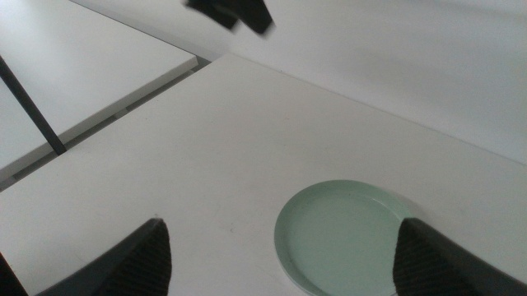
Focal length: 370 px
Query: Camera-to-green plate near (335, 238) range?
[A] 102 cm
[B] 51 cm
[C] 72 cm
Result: B
